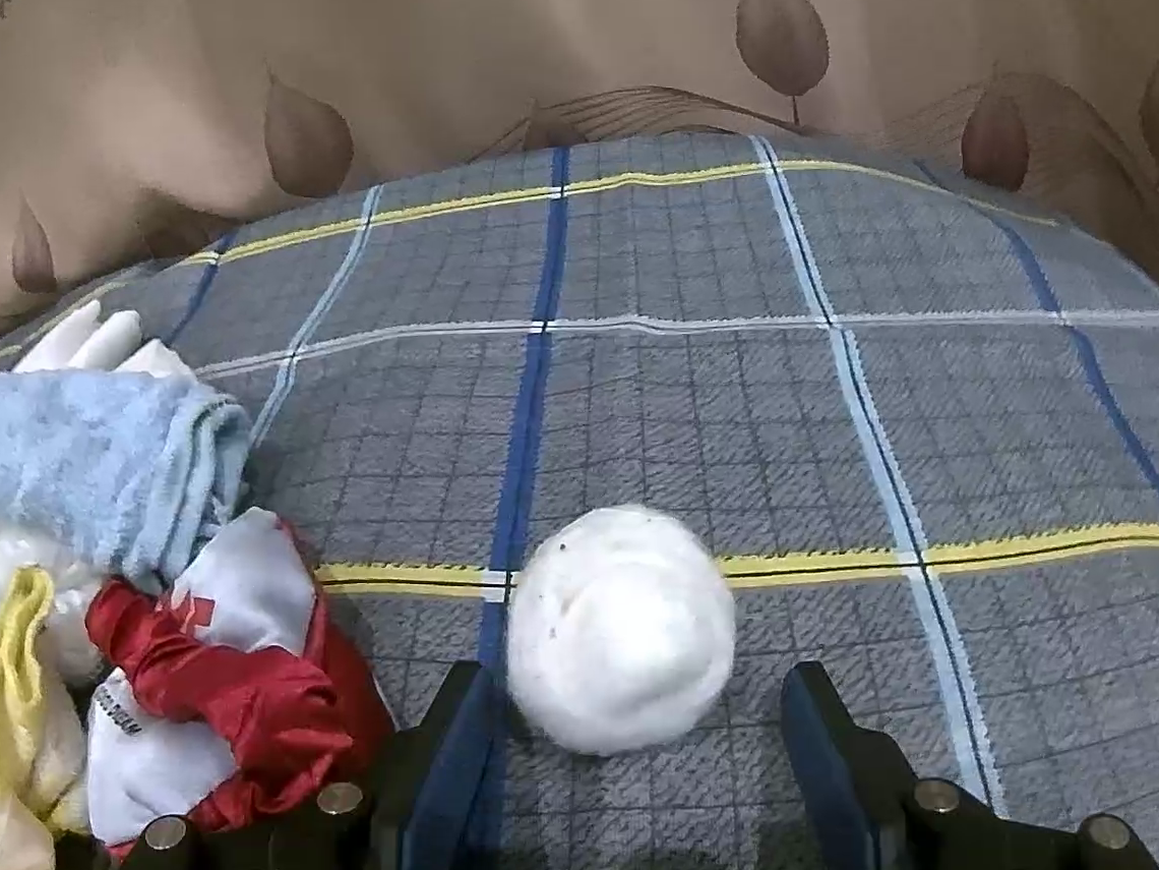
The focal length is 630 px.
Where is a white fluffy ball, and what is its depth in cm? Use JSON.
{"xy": [622, 632], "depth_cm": 9.9}
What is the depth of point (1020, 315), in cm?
19.5
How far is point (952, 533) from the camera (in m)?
0.143
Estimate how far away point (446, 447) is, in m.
0.171
